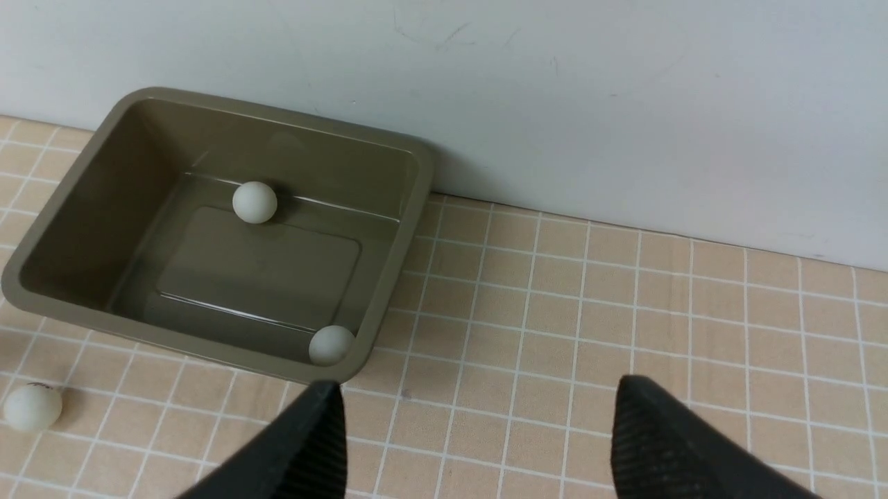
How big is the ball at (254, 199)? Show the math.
Real size: about 3.9 cm
Endpoints: (254, 181), (254, 223)
Size in pixels = 223 - 181 = 42 px
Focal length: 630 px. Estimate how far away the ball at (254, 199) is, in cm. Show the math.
Depth = focal length * real size / size in pixels = 630 * 3.9 / 42 = 58.5 cm
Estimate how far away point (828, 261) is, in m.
0.58
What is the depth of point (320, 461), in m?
0.10
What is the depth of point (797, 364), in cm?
53.4
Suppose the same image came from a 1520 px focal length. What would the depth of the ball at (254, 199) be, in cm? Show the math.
Depth = focal length * real size / size in pixels = 1520 * 3.9 / 42 = 141.1 cm
